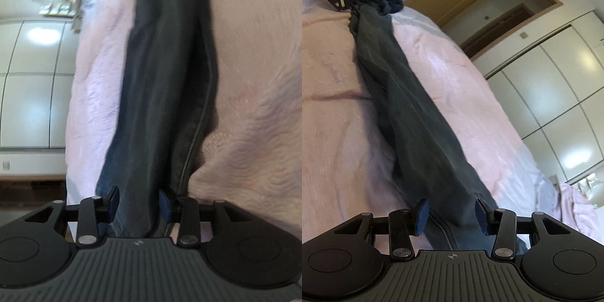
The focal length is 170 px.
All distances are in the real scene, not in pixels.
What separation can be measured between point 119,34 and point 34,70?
5.857 feet

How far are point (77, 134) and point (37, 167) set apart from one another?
124.5cm

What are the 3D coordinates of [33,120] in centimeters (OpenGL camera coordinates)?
(-122.4, 32.7, -147.9)

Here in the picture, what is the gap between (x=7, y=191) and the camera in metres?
1.946

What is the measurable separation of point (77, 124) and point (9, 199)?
2.388m

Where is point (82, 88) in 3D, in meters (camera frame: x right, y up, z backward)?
(-0.279, 0.257, -0.636)

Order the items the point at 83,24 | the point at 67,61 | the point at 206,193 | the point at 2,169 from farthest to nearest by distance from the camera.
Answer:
the point at 67,61 > the point at 2,169 > the point at 83,24 > the point at 206,193

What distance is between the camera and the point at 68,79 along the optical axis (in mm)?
1641

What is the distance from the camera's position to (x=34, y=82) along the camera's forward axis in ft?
4.751

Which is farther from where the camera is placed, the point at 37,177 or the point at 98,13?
the point at 37,177

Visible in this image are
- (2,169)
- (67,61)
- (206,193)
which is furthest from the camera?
(67,61)

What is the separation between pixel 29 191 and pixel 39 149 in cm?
119.3

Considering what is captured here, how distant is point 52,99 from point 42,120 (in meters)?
0.251

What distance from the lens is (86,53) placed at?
2.158 feet

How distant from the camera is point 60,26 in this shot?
1.495 metres

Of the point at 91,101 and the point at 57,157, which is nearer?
the point at 91,101

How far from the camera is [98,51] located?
1.474 feet

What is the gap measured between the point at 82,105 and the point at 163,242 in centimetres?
60.9

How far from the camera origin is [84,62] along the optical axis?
65.7cm

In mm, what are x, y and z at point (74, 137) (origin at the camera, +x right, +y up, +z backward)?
(-335, 59, -703)

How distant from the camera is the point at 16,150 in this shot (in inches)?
55.25

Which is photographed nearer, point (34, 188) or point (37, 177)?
point (37, 177)

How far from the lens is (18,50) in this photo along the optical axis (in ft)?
4.200
